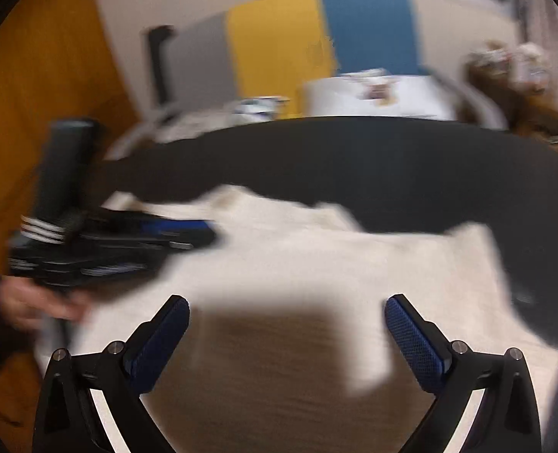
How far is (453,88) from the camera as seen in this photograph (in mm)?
486

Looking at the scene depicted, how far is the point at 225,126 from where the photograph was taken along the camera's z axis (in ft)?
2.302

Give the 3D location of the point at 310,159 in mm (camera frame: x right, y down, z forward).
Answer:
(40, -85, 290)

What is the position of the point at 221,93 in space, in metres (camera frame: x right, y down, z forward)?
(-0.252, -0.580, 0.890)

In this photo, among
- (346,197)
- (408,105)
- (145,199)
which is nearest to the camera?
(346,197)

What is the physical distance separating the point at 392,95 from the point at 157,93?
113.3 cm

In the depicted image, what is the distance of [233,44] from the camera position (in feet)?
2.415

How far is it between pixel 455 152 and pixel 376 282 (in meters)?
0.257

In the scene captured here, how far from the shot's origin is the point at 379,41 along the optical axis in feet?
2.012

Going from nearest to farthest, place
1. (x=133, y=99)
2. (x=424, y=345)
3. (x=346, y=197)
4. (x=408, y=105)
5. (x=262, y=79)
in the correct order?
(x=424, y=345) < (x=346, y=197) < (x=408, y=105) < (x=262, y=79) < (x=133, y=99)

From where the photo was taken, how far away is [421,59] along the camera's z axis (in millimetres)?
605

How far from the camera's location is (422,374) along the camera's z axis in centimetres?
6.0

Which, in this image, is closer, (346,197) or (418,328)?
(418,328)

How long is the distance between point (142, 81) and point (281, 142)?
142.9cm

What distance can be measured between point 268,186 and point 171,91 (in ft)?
3.419

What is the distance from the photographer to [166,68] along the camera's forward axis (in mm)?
868

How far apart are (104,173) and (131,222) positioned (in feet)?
1.690

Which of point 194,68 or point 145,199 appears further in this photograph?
point 194,68

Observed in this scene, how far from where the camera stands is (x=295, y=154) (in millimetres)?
306

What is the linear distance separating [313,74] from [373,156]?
2.314ft

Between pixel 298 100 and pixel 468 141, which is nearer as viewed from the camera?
pixel 468 141

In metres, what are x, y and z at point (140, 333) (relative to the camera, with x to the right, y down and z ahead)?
(-0.051, 0.039, 0.068)

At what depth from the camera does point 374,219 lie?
203mm
